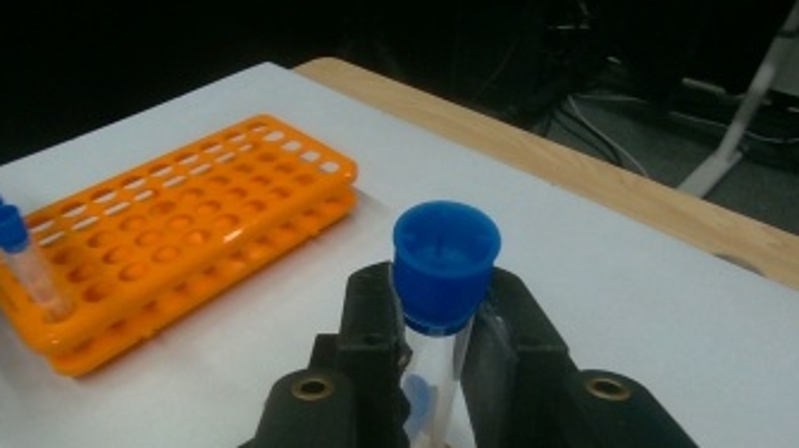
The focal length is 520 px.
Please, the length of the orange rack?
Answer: approximately 240mm
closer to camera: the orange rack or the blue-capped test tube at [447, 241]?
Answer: the blue-capped test tube
